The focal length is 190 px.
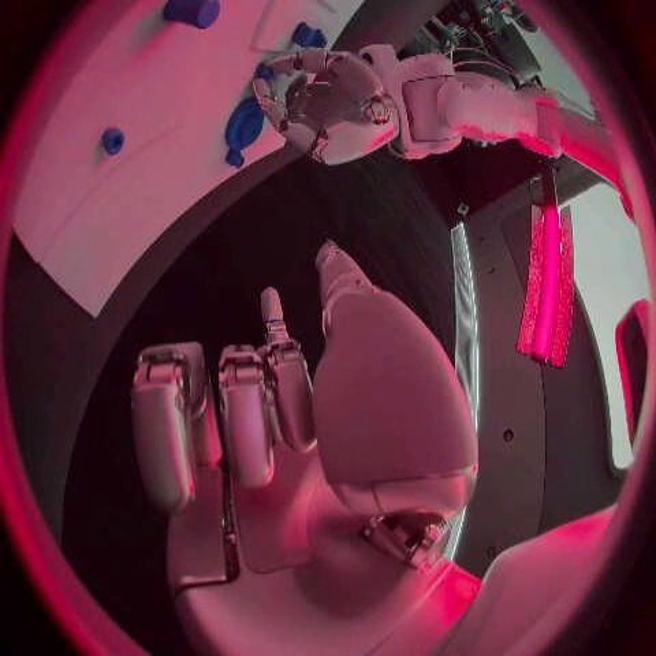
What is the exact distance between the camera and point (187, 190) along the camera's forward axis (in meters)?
0.168

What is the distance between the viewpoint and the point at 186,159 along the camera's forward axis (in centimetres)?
13.3

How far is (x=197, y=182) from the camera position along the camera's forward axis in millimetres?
174

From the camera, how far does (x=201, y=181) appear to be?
7.07 inches
